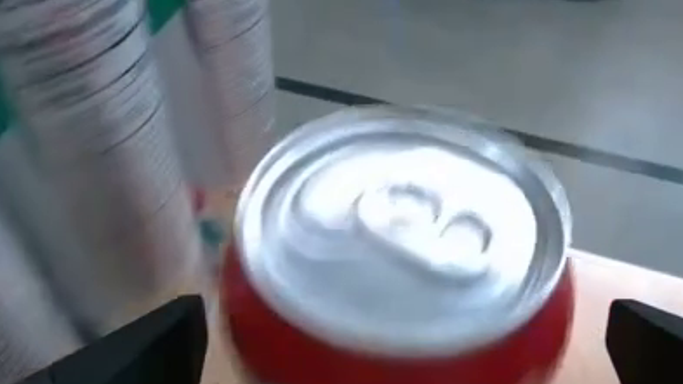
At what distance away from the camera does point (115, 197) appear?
141mm

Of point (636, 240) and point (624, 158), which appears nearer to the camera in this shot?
point (636, 240)

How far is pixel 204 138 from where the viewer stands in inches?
7.34

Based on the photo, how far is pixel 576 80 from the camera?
1992mm

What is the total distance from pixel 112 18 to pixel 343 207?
0.223 feet

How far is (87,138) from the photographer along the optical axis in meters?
0.127

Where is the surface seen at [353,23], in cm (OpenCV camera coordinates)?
(5.1, -65.9, 225.0)

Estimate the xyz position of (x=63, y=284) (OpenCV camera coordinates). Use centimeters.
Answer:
(-7.1, 2.4, 14.7)

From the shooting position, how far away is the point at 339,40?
2.146 m

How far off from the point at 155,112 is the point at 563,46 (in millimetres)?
2273

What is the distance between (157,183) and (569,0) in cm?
264.6

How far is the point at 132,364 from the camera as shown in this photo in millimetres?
77

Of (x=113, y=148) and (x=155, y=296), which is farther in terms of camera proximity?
(x=155, y=296)

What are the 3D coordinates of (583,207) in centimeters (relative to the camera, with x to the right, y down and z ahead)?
(67.0, 4.4, 153.0)

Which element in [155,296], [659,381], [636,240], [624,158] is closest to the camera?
[659,381]

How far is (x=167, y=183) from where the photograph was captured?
158 millimetres

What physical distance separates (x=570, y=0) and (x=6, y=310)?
2.697 m

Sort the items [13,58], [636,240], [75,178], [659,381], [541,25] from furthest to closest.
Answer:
[541,25]
[636,240]
[75,178]
[13,58]
[659,381]

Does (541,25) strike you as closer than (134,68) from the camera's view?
No

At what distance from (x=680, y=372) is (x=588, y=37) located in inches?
95.21

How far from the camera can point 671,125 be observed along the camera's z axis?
182.3cm

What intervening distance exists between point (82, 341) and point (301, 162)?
0.097 meters

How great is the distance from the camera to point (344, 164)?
103 mm
